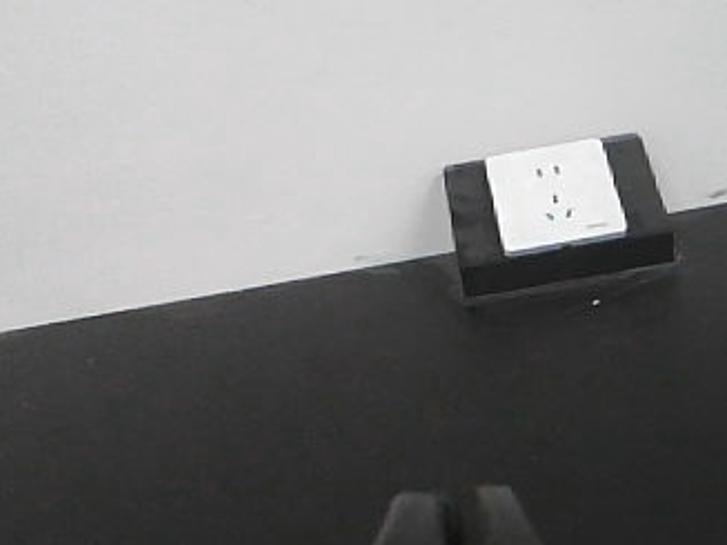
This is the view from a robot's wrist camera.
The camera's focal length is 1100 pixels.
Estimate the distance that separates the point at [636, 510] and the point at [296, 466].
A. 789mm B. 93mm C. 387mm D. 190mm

D.

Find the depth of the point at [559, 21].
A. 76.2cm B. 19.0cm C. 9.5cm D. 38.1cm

A.

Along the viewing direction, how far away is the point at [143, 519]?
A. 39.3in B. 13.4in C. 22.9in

C.

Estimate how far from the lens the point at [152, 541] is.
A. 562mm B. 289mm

A.

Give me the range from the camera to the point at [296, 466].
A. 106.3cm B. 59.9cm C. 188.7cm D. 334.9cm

B.

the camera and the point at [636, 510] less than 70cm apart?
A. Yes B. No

A.

